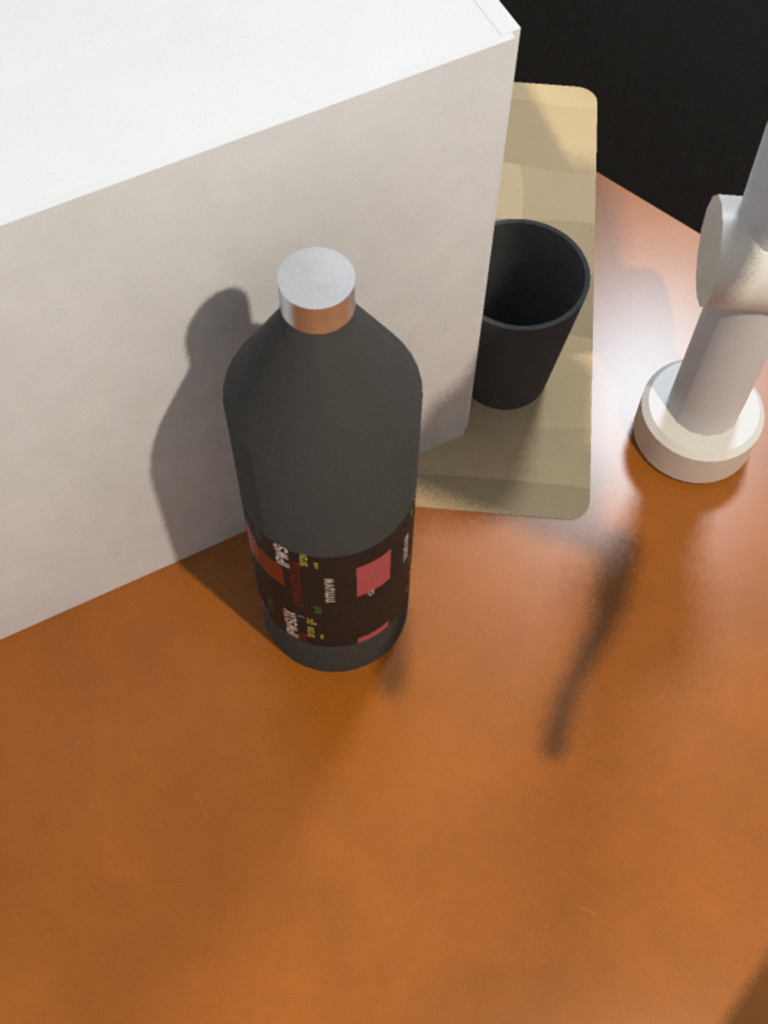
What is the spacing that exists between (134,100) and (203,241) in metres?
0.064

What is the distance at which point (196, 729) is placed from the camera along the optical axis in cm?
71.7

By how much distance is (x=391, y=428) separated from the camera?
20.85 inches

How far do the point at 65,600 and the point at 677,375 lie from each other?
1.288 feet

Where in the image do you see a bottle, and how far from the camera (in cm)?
(327, 466), 52.6 cm

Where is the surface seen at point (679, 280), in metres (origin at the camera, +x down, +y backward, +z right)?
(-0.162, -0.872, 0.206)

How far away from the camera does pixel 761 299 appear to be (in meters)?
0.641

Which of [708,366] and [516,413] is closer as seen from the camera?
[708,366]

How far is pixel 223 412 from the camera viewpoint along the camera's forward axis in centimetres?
65.5

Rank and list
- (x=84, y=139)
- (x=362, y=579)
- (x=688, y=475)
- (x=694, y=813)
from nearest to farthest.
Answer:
1. (x=84, y=139)
2. (x=362, y=579)
3. (x=694, y=813)
4. (x=688, y=475)

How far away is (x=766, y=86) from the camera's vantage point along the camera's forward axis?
1.010 metres

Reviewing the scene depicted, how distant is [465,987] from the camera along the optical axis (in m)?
0.653

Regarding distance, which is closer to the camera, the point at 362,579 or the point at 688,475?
the point at 362,579

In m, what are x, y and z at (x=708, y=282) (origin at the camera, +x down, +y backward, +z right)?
(-0.119, -0.650, 0.169)

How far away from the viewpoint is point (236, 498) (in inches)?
29.03

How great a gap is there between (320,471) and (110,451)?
0.157 meters

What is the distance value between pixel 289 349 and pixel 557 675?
31.8 centimetres

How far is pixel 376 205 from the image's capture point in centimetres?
57.5
